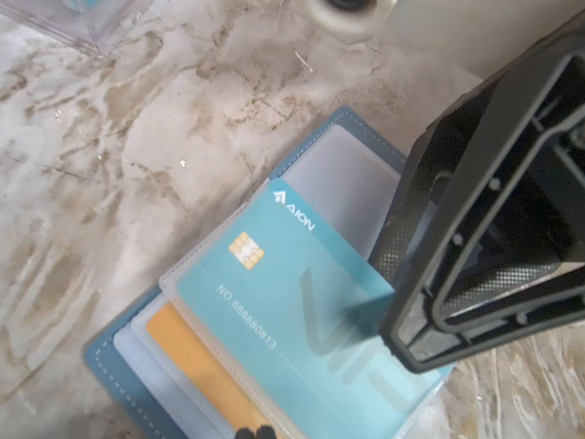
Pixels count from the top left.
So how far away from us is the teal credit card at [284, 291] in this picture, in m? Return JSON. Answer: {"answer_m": 0.125}
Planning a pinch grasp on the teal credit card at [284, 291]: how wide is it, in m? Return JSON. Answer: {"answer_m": 0.054}
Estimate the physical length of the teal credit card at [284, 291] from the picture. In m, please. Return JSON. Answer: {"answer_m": 0.084}
